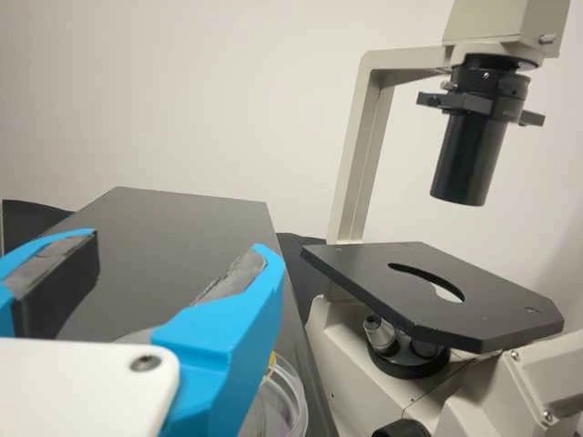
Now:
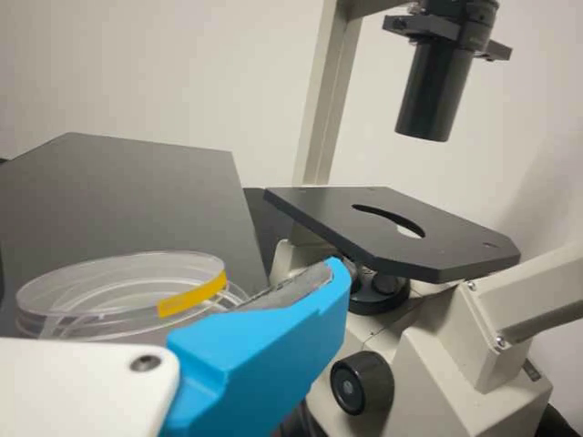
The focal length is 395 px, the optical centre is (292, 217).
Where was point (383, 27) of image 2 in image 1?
[417, 102]
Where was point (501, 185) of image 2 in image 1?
[540, 241]
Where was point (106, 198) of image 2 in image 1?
[154, 255]
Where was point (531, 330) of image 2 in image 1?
[579, 406]
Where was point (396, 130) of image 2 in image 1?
[431, 194]
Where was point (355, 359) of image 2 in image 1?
[396, 427]
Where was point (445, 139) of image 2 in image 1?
[481, 204]
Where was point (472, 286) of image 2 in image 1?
[515, 356]
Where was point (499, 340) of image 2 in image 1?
[546, 414]
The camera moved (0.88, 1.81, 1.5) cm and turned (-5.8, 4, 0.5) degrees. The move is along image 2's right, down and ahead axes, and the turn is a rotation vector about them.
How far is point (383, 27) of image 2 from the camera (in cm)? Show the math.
Match in image 1: (417, 102)
Lens distortion: small
Corrected for the turn = (417, 102) rotated by (5.8, -4, -0.5) degrees = (390, 59)
Shift in y = 59 - 27 = 32 px
Pixels from centre = 59 - 217 = -158 px
Depth = (focal length × move down - pixels from centre × move ahead) / shift = (395 × 1.81 - (-158) × 1.5) / 32 = (714.95 - (-237)) / 32 = 951.95 / 32 = 29.7 cm
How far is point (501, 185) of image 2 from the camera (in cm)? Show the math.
Match in image 1: (540, 241)
Lens distortion: small
Corrected for the turn = (540, 241) rotated by (5.8, -4, -0.5) degrees = (503, 199)
Shift in y = 199 - 185 = 14 px
Pixels from centre = 199 - 217 = -18 px
Depth = (focal length × move down - pixels from centre × move ahead) / shift = (395 × 1.81 - (-18) × 1.5) / 14 = (714.95 - (-27)) / 14 = 741.95 / 14 = 53.0 cm
